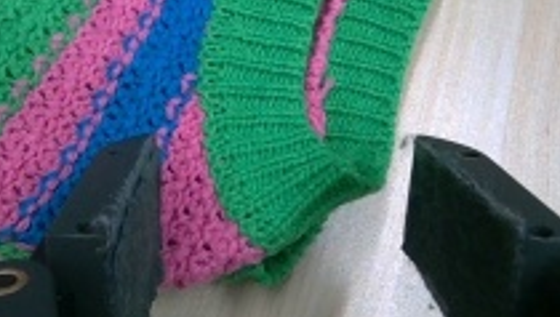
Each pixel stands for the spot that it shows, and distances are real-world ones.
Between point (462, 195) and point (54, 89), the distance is 8.1 cm.
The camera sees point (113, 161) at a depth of 8.6 cm.
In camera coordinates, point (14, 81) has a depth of 10.1 cm.
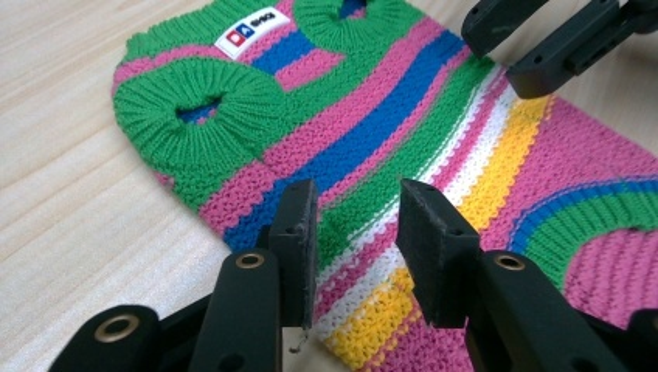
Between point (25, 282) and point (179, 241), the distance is 4.8 cm.
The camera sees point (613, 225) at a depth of 13.9 cm.
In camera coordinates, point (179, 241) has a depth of 12.1 cm.
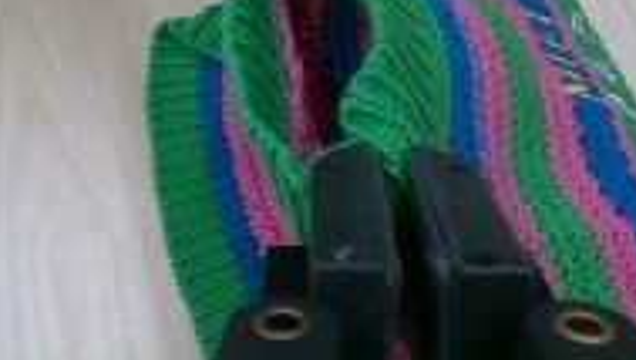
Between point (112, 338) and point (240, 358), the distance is 14.5 cm.
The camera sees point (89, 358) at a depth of 19.5 cm.
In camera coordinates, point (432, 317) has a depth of 7.5 cm.
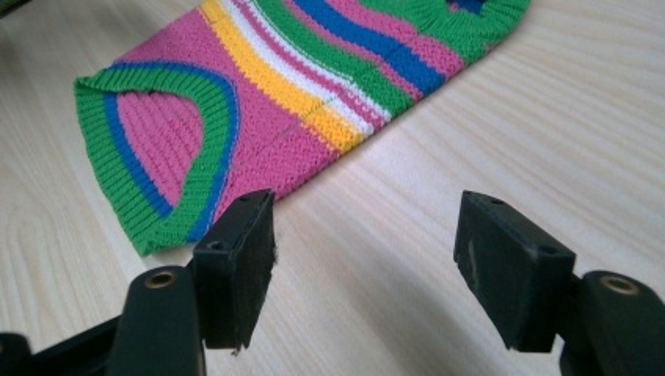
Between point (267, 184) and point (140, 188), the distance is 7.0 cm.
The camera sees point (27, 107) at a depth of 23.1 cm.
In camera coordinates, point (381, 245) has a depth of 14.1 cm.
